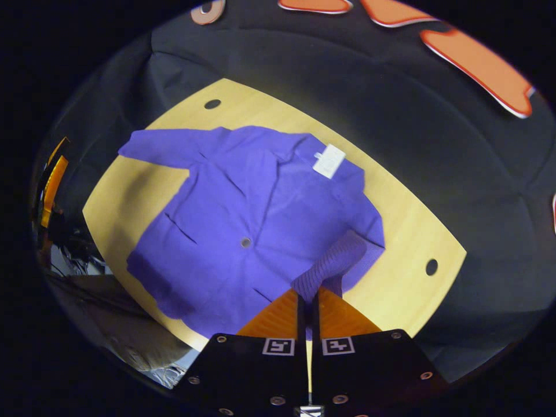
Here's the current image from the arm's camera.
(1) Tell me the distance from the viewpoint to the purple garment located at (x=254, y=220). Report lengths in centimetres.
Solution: About 39.5 centimetres.
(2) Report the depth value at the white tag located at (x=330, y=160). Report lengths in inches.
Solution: I'd say 17.1 inches.
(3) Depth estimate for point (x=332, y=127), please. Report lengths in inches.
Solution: 17.5 inches from the camera.
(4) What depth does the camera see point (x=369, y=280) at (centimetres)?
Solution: 36.8 centimetres.
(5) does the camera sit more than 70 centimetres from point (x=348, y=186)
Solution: no
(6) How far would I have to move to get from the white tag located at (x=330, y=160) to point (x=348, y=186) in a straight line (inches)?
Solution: Approximately 3.4 inches.
